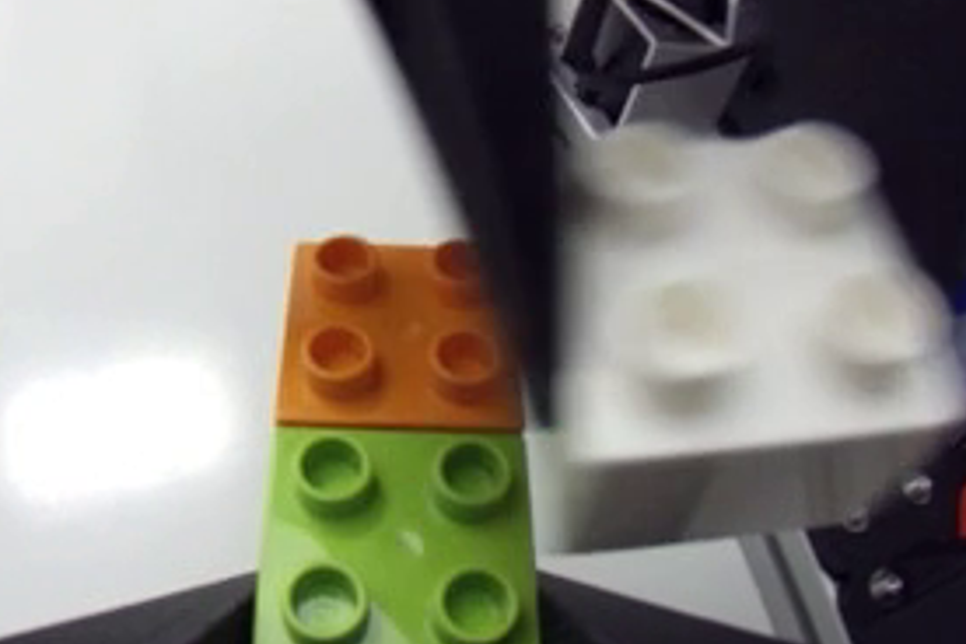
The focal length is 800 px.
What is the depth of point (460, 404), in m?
0.11
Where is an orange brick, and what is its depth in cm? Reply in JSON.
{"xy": [397, 358], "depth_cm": 11.1}
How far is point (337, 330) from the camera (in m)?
0.11
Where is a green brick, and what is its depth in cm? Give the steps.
Pixel: (397, 621)
Edges: (260, 570), (530, 570)
Size in the image = 530 - 260 = 270 px
Real size ≈ 3.4 cm
Depth = focal length · real size / size in the image = 800 · 3.4 / 270 = 10.1 cm
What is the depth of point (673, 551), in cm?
28.2
